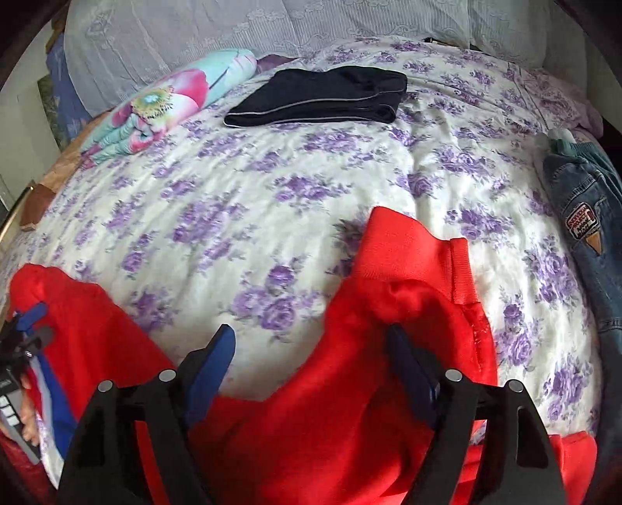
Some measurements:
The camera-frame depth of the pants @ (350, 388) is 10.1 cm.
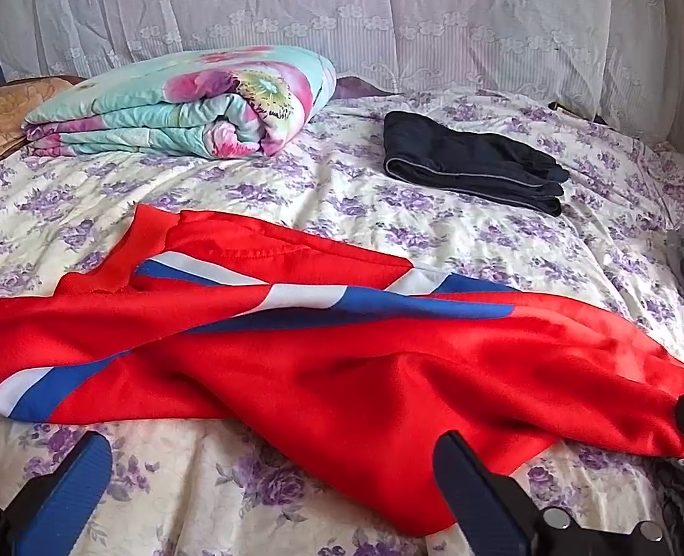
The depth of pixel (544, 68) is 65.6 cm.
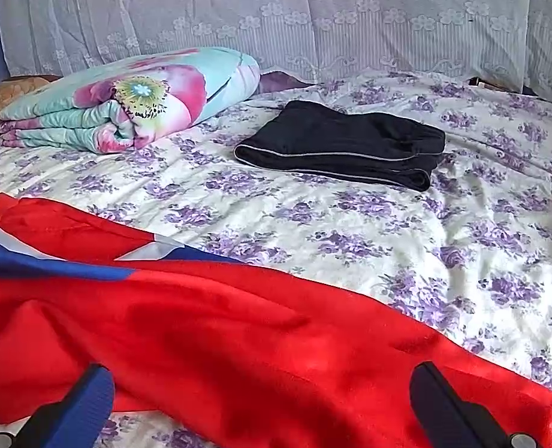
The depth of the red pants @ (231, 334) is 19.5 cm.
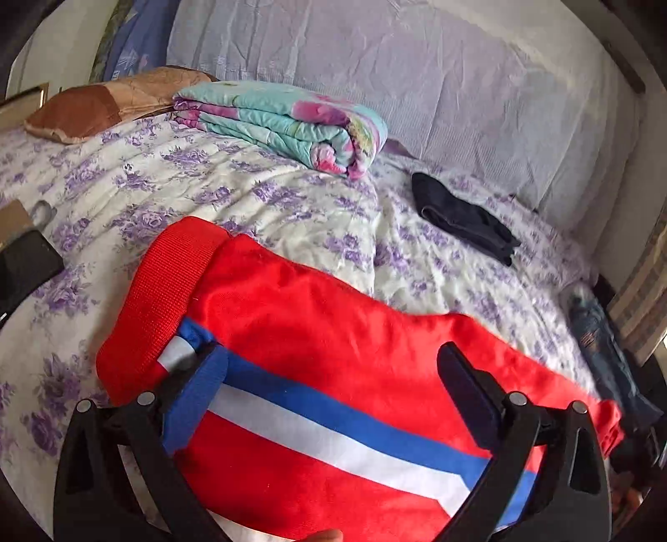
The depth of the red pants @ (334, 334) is 14.3 cm.
